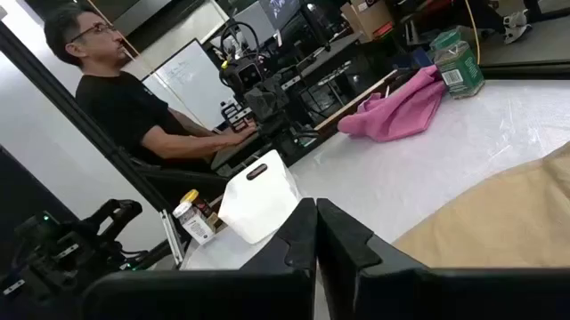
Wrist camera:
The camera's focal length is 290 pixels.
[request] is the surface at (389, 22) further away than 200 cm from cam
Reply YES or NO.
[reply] YES.
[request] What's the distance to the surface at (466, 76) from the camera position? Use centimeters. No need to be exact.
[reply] 47 cm.
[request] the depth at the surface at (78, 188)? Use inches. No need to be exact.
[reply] 95 in.
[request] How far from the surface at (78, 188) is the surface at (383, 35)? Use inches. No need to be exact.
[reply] 112 in.
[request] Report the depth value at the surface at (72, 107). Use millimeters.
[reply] 655 mm.
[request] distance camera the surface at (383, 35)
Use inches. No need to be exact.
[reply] 94 in.
